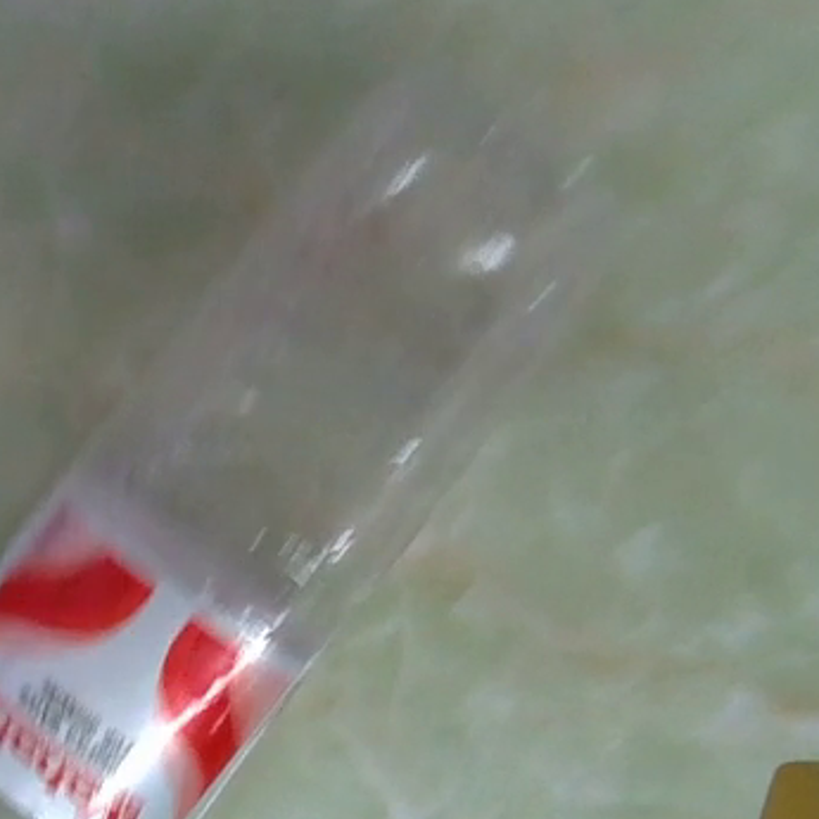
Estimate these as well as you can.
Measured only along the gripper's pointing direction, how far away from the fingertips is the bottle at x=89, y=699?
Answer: ~5.1 cm
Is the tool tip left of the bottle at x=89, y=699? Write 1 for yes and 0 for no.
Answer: 0
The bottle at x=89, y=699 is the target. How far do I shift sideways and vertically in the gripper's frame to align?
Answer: left 3.5 cm; down 4.2 cm
